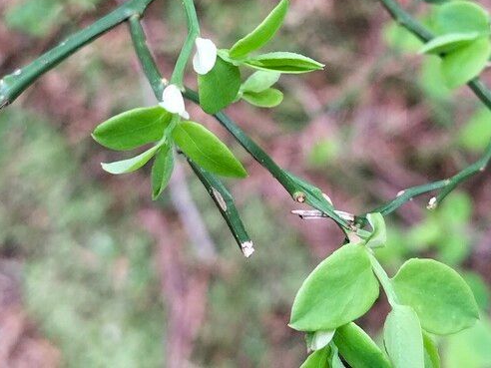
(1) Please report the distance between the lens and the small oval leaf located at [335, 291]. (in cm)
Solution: about 16.7 centimetres
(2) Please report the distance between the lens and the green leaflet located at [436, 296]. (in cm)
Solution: about 17.3 centimetres
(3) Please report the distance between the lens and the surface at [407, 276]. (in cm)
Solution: about 17.5 centimetres
